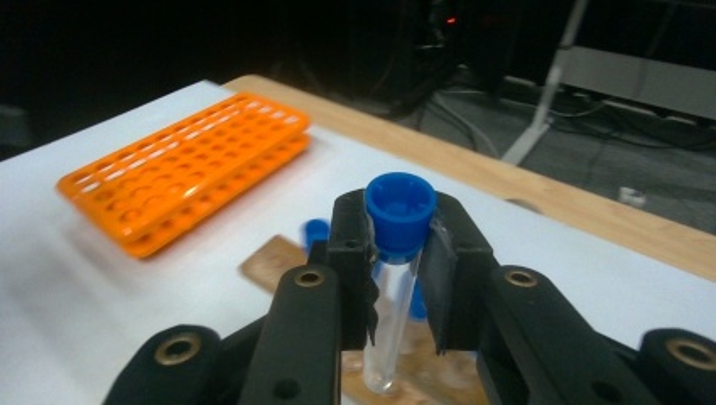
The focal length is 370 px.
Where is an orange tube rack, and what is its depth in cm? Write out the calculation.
Position in the image: (146, 191)
Endpoints: (94, 222), (305, 116)
Size in pixels = √((305 − 94)² + (222 − 116)²) = 236 px
Real size ≈ 24.0 cm
Distance from the camera = focal length × real size ÷ size in pixels = 370 × 24.0 ÷ 236 = 37.6 cm
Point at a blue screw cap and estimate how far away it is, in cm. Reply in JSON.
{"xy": [404, 238], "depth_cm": 8.6}
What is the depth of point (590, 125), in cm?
170.7
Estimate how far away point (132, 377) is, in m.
0.052
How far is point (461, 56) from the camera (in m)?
2.038
